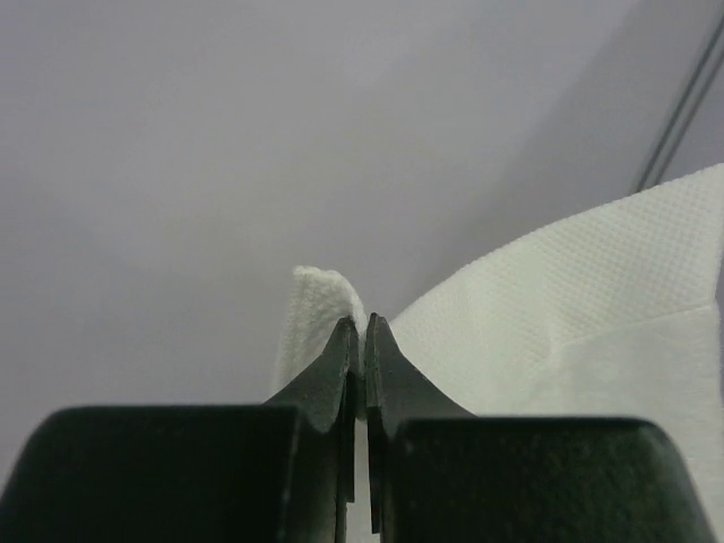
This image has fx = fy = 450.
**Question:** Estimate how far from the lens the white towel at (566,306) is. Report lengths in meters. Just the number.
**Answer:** 0.250

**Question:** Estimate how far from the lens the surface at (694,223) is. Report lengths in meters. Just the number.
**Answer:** 0.240

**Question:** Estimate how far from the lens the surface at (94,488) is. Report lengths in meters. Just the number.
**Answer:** 0.031

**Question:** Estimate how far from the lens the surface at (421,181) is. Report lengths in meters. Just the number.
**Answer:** 0.508

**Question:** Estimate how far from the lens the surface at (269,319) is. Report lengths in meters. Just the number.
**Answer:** 0.508

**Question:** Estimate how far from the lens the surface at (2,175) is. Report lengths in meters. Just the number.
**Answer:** 0.312

